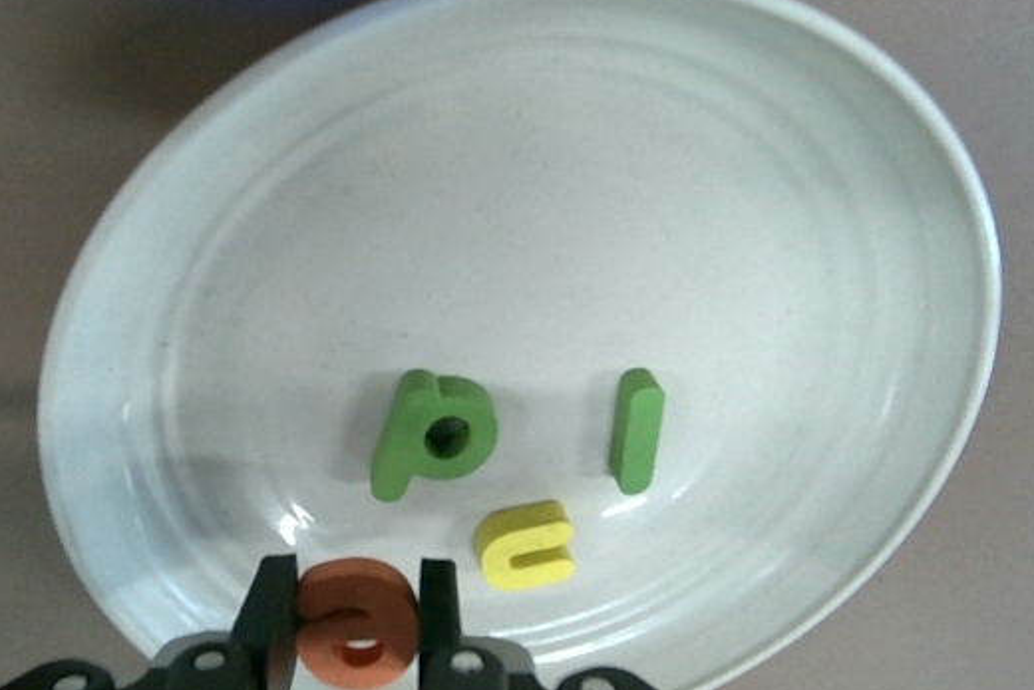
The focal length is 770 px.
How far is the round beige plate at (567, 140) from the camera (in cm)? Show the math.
True size: about 18.6 cm
Edge pixels: (68, 282), (993, 361)
Apparent size = sqrt((993 - 68)^2 + (361 - 282)^2) = 928 px
Depth = focal length * true size / apparent size = 770 * 18.6 / 928 = 15.4 cm
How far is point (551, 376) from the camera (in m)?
0.18
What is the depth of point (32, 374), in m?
0.17
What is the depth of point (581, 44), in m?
0.14
